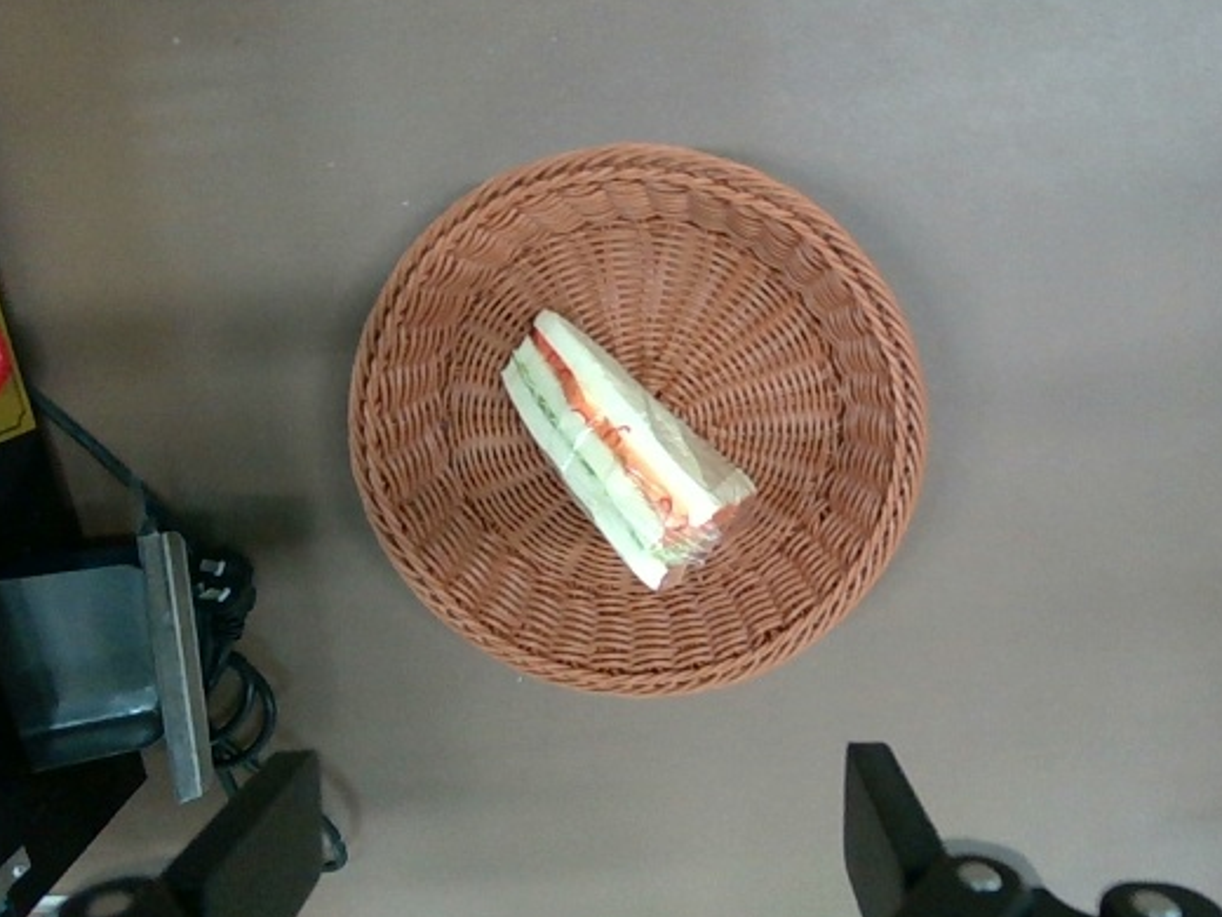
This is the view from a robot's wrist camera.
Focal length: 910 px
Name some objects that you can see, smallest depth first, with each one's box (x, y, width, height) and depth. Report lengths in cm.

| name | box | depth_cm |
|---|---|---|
| wrapped sandwich | [503, 310, 251, 280] | 40.3 |
| brown wicker basket | [350, 143, 576, 553] | 48.3 |

